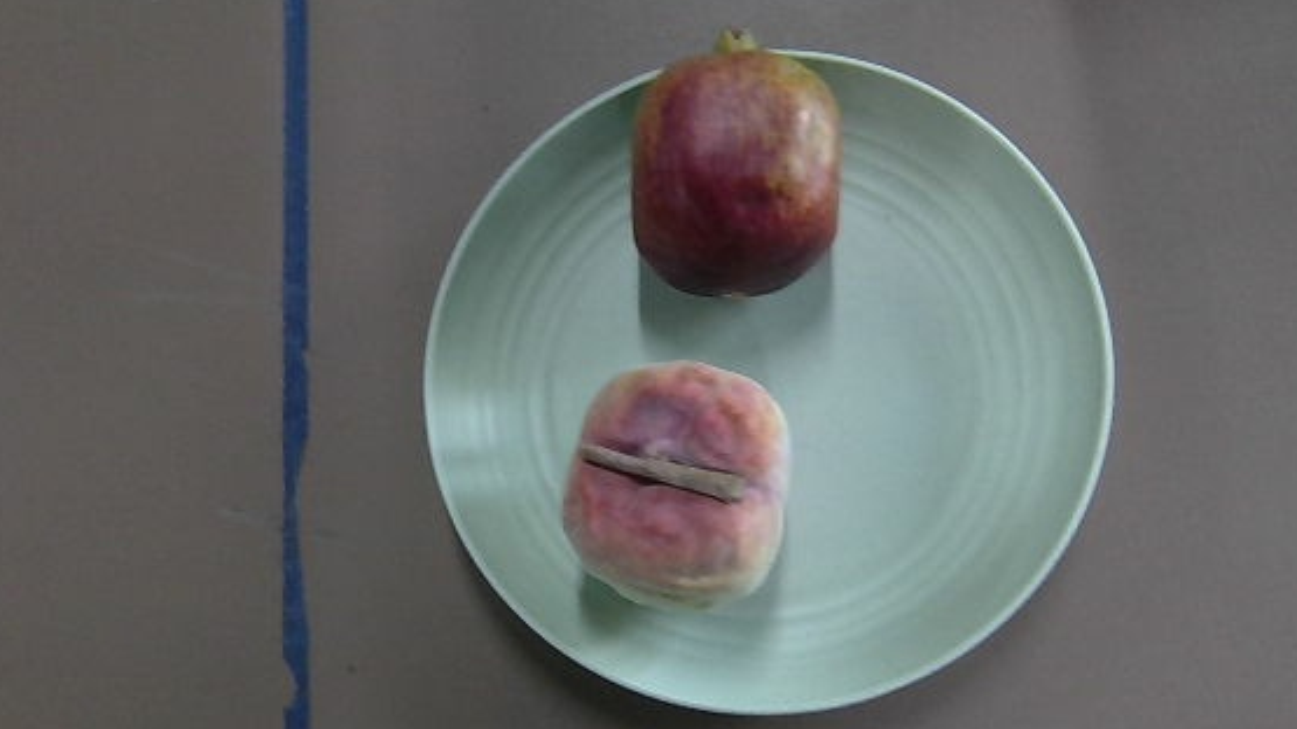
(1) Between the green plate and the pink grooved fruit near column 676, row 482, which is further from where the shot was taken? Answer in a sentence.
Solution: The green plate is the more distant one.
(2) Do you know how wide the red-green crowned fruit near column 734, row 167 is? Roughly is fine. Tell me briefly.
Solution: 0.07 m wide.
